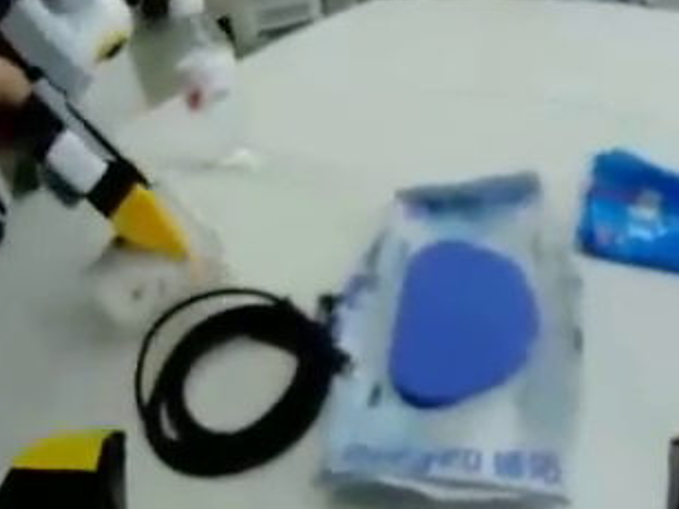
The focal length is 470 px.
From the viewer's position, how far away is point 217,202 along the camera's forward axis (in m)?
0.410

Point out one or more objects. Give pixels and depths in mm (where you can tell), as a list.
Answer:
- black cable coil [239,370]
- cup [133,284]: 260 mm
- blue lid [456,326]: 230 mm
- small blue packet [669,217]: 246 mm

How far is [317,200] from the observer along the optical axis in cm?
37.3

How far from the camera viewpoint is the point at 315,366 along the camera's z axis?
0.231m

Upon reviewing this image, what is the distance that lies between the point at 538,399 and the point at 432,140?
0.281 metres

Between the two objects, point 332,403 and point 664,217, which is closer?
point 332,403

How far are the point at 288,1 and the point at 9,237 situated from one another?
9.067 ft

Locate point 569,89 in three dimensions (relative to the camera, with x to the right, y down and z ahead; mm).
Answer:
(247, -179, 444)

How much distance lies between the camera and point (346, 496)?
0.186 m

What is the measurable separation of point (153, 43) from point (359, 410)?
18.999ft

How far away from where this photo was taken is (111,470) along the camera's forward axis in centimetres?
8.6

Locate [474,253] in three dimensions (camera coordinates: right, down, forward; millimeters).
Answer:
(79, 0, 266)

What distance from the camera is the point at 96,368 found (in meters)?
0.280

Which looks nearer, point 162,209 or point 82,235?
point 162,209

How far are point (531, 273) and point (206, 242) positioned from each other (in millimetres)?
194

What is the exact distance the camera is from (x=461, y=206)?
0.978ft

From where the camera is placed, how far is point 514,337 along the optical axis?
21.5 cm

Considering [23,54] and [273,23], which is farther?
[273,23]
